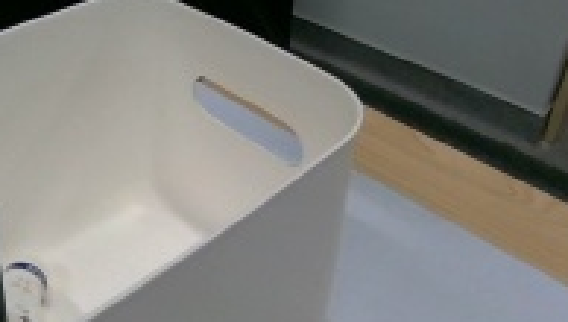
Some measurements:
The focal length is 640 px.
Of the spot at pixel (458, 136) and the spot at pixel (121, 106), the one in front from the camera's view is the spot at pixel (121, 106).
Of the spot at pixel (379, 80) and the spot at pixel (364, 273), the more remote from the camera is the spot at pixel (379, 80).
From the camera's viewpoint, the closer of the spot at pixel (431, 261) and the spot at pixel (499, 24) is the spot at pixel (431, 261).
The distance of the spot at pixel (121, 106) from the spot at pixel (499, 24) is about 123.7 cm.
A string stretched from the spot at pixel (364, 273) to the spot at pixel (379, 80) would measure 132.7 cm.
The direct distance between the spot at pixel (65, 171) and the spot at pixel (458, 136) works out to 128.8 cm.
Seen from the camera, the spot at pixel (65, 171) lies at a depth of 37.4 cm.
